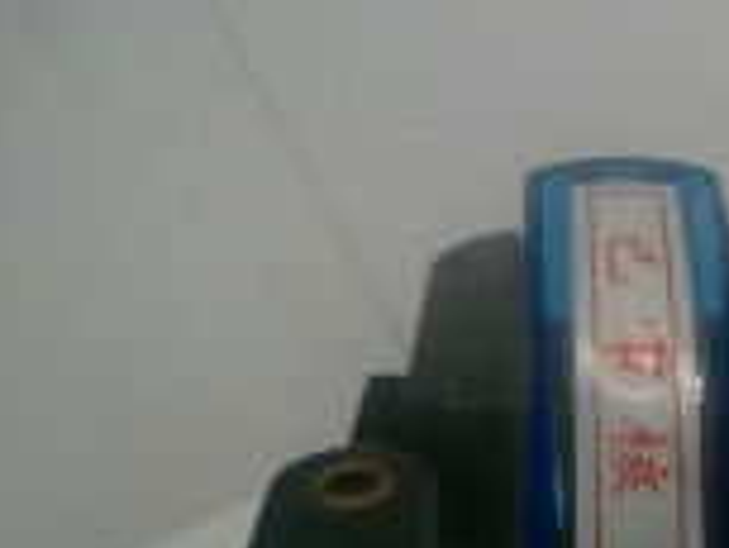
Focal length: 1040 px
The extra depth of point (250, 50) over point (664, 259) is 0.168m.
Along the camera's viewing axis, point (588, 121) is 0.226m out.
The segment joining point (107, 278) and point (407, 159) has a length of 0.068m.
